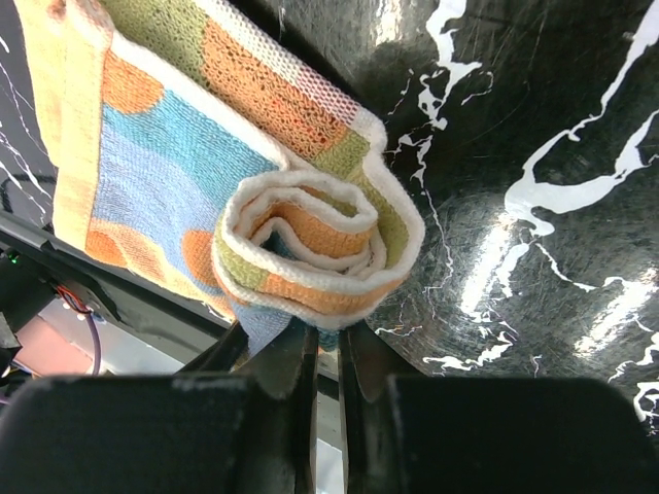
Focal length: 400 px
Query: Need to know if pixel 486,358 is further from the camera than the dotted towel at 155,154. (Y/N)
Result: Y
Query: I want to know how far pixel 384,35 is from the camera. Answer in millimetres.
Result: 93
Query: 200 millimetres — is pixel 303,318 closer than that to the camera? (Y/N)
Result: Y
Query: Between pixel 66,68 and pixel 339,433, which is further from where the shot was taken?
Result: pixel 339,433
